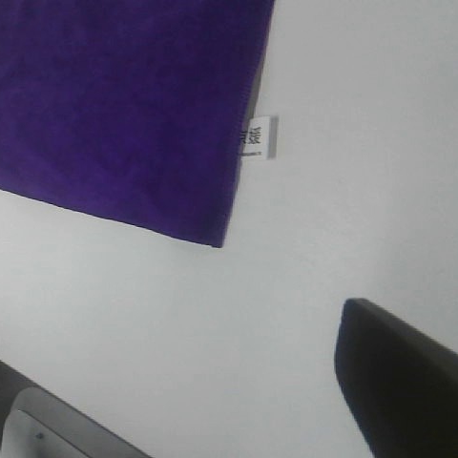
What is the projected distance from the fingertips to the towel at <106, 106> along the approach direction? 9.3 in
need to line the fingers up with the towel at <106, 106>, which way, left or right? left
